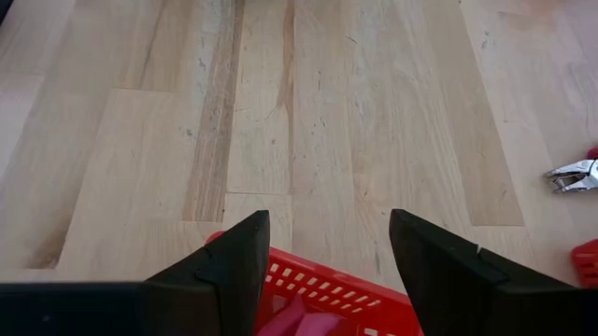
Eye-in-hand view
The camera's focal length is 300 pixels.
Q: If the robot picked up the red basket seen at (375,308), would it need to carry it left or right to reach the pliers seen at (574,177)?
Options: left | right
A: right
Q: Would getting the red basket seen at (375,308) to the pliers seen at (574,177) involve moving it closer to the camera or farther from the camera?
Options: closer | farther
A: farther
Q: In the picture, does the path from the pliers seen at (574,177) to the red basket seen at (375,308) go down or up?
Options: down | up
A: down
